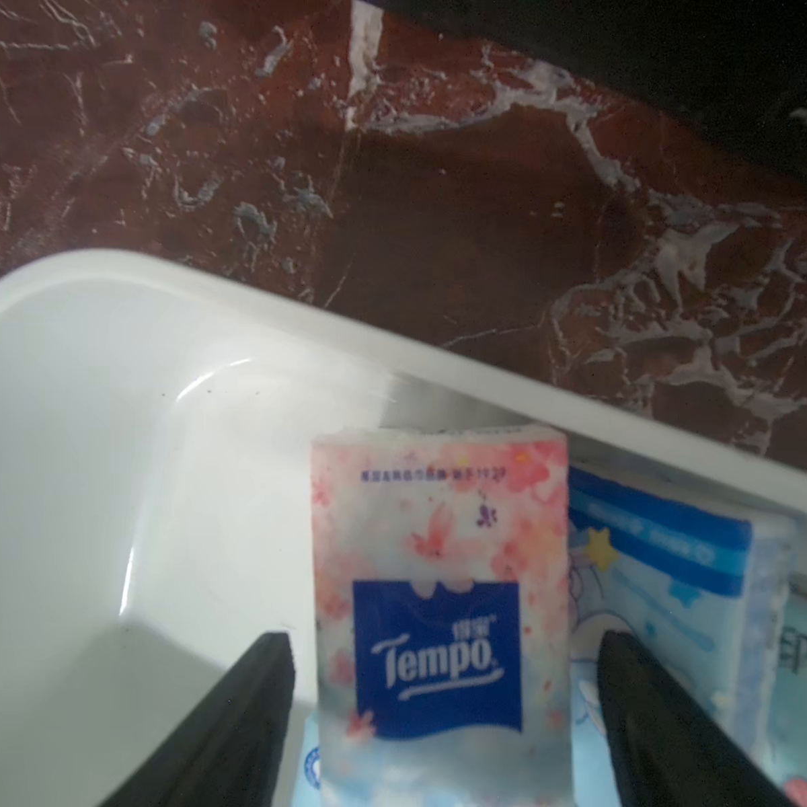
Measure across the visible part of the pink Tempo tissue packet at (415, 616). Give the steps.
Physical size ≈ 5.0 cm
Edge pixels: (316, 618), (567, 615)
Size in the image = √((567 − 316)² + (618 − 615)²) = 251 px
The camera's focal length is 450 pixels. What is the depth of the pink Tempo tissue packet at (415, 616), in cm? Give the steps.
Distance from the camera = focal length × physical size ÷ size in the image = 450 × 5.0 ÷ 251 = 9.0 cm
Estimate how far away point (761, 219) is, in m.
0.133
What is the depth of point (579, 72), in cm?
13.0
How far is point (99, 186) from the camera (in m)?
0.162
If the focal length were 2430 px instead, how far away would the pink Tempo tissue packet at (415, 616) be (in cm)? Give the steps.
Distance from the camera = focal length × physical size ÷ size in the image = 2430 × 5.0 ÷ 251 = 48.4 cm
